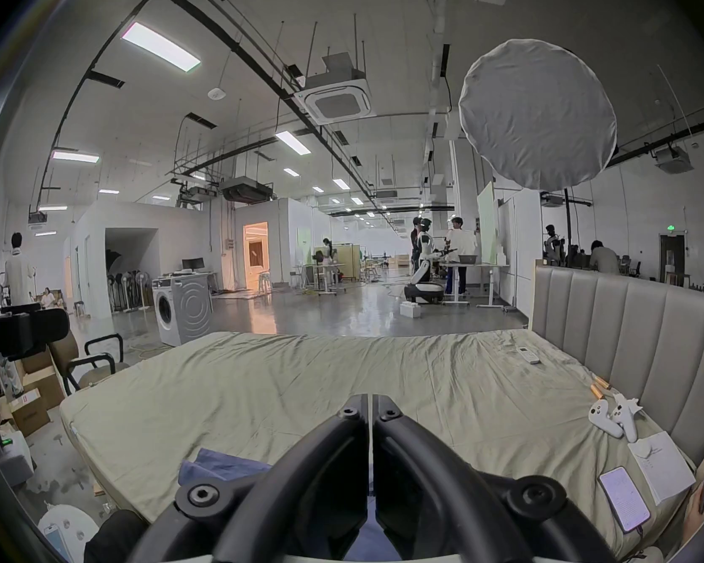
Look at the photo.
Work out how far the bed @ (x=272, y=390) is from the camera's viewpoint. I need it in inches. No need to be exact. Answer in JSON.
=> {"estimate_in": 28}
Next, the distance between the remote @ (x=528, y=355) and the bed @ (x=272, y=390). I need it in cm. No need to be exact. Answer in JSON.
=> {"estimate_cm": 96}
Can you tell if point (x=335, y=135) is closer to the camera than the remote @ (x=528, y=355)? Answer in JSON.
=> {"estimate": false}
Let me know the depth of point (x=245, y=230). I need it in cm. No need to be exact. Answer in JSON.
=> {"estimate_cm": 765}
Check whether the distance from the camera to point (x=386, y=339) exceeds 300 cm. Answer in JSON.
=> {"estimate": false}
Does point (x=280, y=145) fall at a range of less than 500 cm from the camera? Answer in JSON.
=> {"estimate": false}
